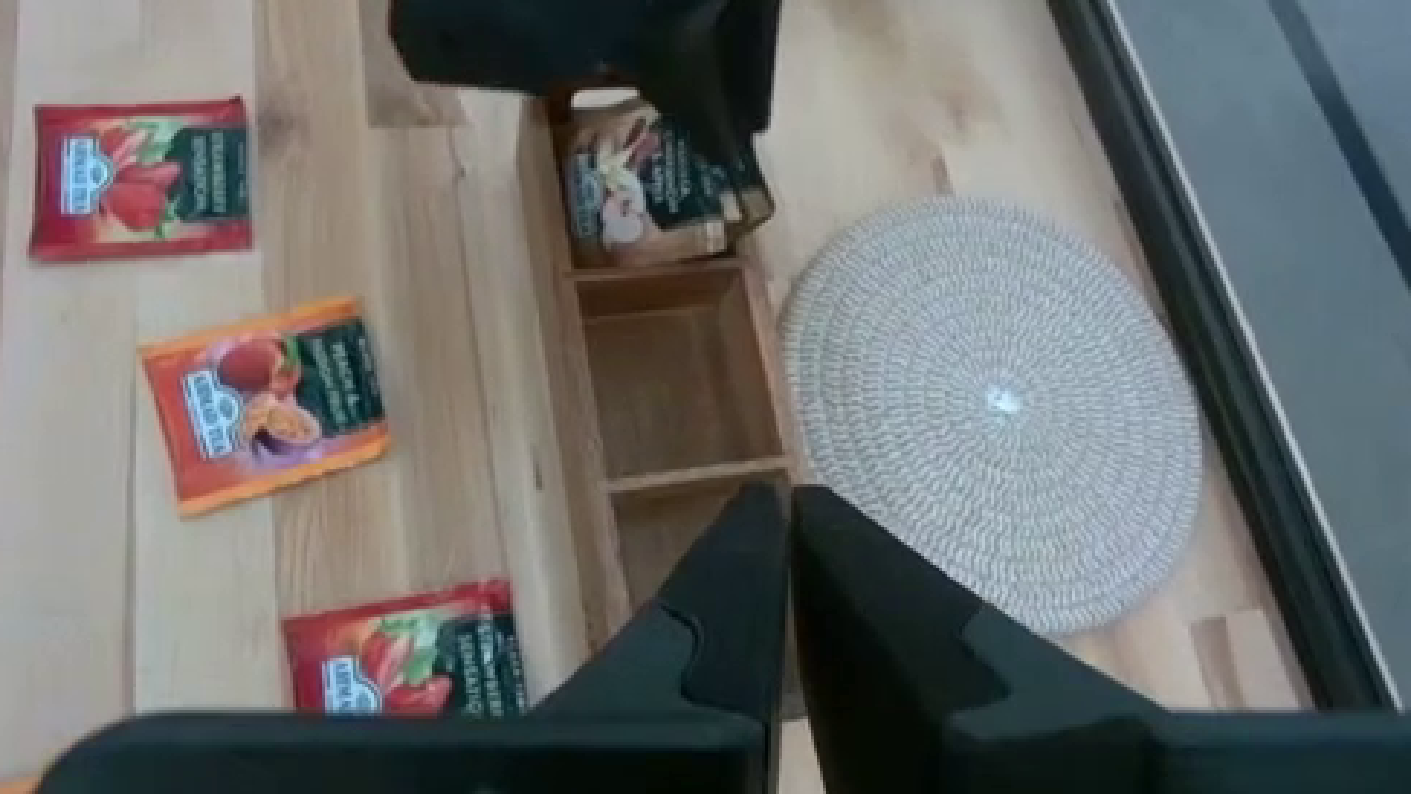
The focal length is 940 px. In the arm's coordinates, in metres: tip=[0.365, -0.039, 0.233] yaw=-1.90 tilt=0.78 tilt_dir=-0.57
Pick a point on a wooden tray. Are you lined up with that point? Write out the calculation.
Wooden tray: at (670, 401)
Going straight down, the gripper lands at: (562, 664)
Error right in the image ~ 0.036 m
Error up in the image ~ 0.099 m
Image right, in the arm's axes = (cos(yaw), sin(yaw)) = (cos(-1.90), sin(-1.90)) = (-0.323, -0.946)
Image up, in the arm's axes = (-sin(yaw), cos(yaw)) = (0.946, -0.323)
Move = error right * image right + error up * image up = 0.036 * (-0.323, -0.946) + 0.099 * (0.946, -0.323) = (0.082, -0.066) m
New position = tip + move = (0.365, -0.039) + (0.082, -0.066) = (0.447, -0.105) m
Length of the move = sqrt(0.082**2 + (-0.066)**2) = 0.105 m
Lined up (within 0.02 m)? 0.105 >= 0.02, so no
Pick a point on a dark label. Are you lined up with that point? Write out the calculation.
Dark label: at (334, 392)
Going straight down, the gripper lands at: (562, 664)
Error right in the image ~ -0.089 m
Error up in the image ~ 0.092 m
Image right, in the arm's axes = (cos(yaw), sin(yaw)) = (cos(-1.90), sin(-1.90)) = (-0.323, -0.946)
Image up, in the arm's axes = (-sin(yaw), cos(yaw)) = (0.946, -0.323)
Move = error right * image right + error up * image up = -0.089 * (-0.323, -0.946) + 0.092 * (0.946, -0.323) = (0.116, 0.054) m
New position = tip + move = (0.365, -0.039) + (0.116, 0.054) = (0.481, 0.015) m
Length of the move = sqrt(0.116**2 + 0.054**2) = 0.128 m
Lined up (within 0.02 m)? 0.128 >= 0.02, so no
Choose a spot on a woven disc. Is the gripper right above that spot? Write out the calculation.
Woven disc: at (986, 372)
Going straight down, the gripper lands at: (562, 664)
Error right in the image ~ 0.175 m
Error up in the image ~ 0.123 m
Image right, in the arm's axes = (cos(yaw), sin(yaw)) = (cos(-1.90), sin(-1.90)) = (-0.323, -0.946)
Image up, in the arm's axes = (-sin(yaw), cos(yaw)) = (0.946, -0.323)
Move = error right * image right + error up * image up = 0.175 * (-0.323, -0.946) + 0.123 * (0.946, -0.323) = (0.060, -0.205) m
New position = tip + move = (0.365, -0.039) + (0.060, -0.205) = (0.425, -0.244) m
Length of the move = sqrt(0.060**2 + (-0.205)**2) = 0.214 m
Lined up (within 0.02 m)? 0.214 >= 0.02, so no
